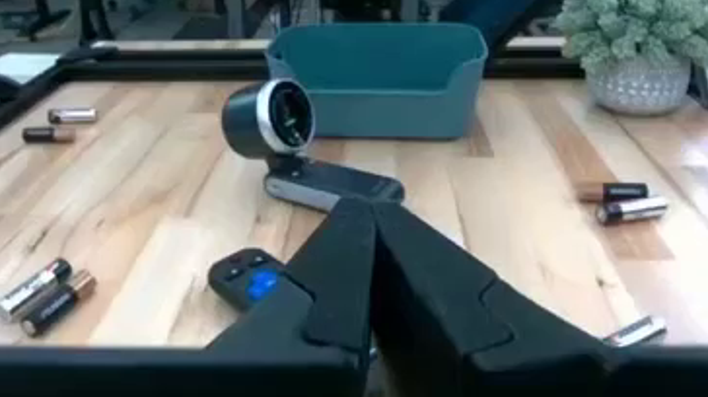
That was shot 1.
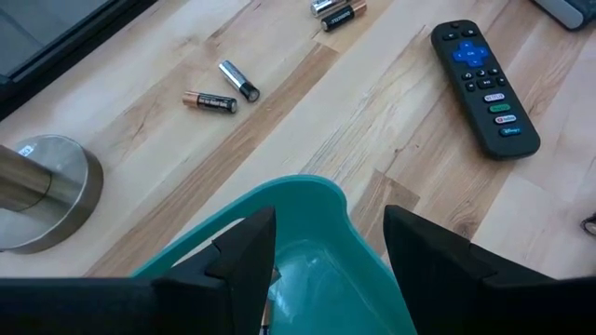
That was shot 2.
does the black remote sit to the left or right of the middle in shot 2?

Right

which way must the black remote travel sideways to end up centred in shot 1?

Right

